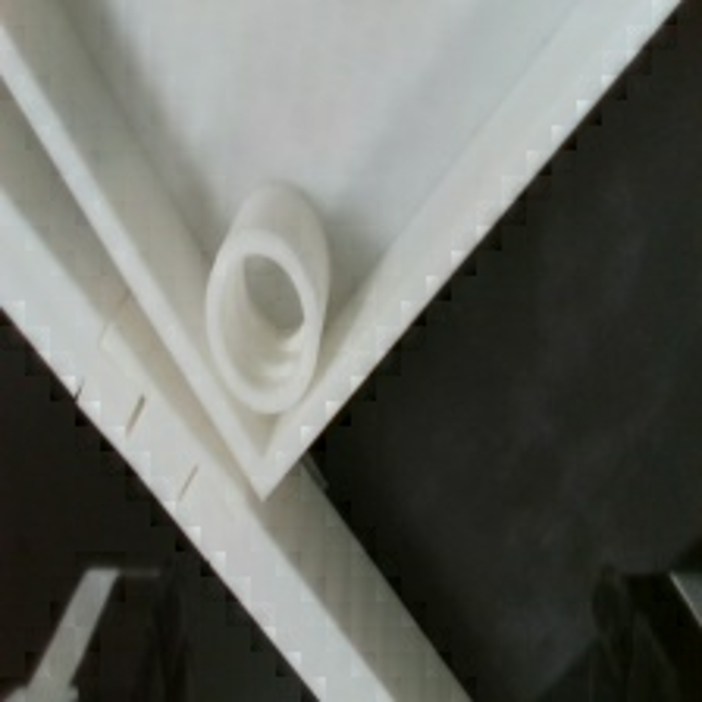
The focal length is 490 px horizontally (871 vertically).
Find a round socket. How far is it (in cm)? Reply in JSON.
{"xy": [277, 299], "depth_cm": 16.2}
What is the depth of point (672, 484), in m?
0.173
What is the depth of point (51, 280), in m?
0.141
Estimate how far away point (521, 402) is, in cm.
17.0
